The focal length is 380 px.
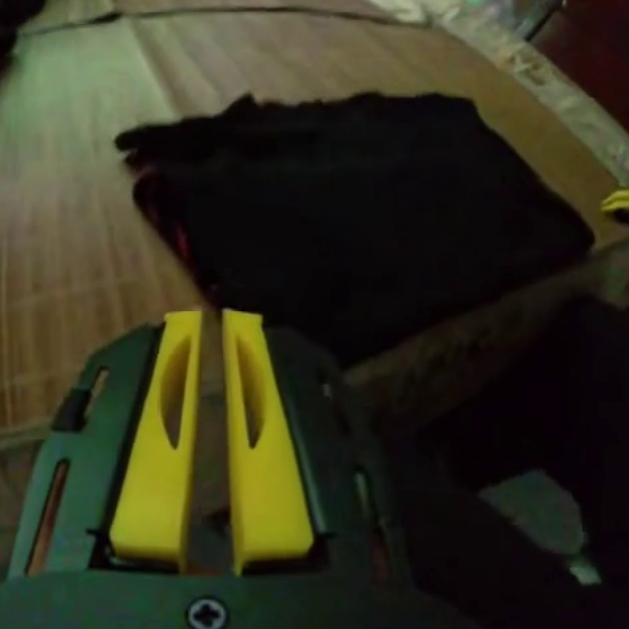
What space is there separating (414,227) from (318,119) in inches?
7.48

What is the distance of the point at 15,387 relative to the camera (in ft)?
0.608

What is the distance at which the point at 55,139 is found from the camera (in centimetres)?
30.7

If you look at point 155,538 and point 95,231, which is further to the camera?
point 95,231

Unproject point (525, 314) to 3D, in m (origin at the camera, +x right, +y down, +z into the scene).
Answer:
(0.228, -0.001, 0.383)

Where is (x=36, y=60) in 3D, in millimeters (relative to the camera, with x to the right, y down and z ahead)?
(-381, -393, 377)

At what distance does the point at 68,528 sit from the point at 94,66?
57.4cm

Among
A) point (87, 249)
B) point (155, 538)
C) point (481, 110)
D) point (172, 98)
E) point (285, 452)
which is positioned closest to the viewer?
point (155, 538)

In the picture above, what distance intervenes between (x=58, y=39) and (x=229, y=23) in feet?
0.979

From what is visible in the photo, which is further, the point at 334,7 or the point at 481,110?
the point at 334,7

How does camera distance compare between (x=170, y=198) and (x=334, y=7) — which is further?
(x=334, y=7)

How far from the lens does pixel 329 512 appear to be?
69 mm

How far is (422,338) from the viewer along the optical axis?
308 millimetres

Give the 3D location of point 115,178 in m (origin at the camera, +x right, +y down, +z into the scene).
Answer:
(-0.177, -0.129, 0.300)

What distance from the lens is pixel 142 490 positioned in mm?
62

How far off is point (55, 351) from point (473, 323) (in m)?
0.340

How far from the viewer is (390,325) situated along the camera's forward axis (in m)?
0.287

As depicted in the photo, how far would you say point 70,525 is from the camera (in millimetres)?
51

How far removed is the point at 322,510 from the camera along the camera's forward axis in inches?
2.70

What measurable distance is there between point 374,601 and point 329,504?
23 millimetres

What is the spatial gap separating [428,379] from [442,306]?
0.216ft

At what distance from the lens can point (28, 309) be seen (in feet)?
0.703

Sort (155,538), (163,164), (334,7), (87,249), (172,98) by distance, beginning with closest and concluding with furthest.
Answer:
1. (155,538)
2. (87,249)
3. (163,164)
4. (172,98)
5. (334,7)
